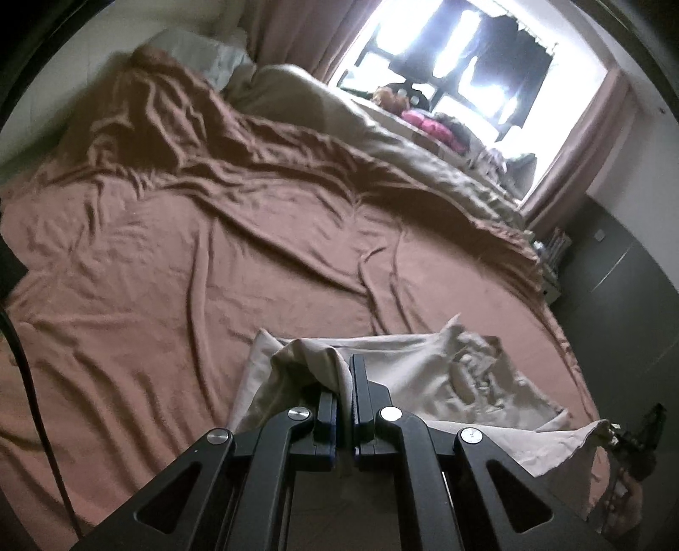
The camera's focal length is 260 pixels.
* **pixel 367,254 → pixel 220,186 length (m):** 0.299
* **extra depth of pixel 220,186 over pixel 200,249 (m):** 0.116
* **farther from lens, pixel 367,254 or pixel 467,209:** pixel 467,209
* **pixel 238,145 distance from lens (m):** 0.479
